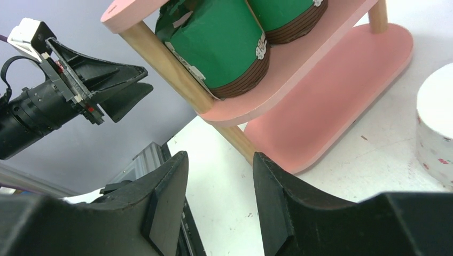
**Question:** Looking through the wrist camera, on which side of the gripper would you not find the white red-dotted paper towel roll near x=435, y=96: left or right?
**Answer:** Left.

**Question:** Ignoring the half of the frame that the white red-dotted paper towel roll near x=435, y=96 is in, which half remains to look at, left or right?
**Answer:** Left.

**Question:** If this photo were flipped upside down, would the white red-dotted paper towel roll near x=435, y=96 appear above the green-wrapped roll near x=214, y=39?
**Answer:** Yes.

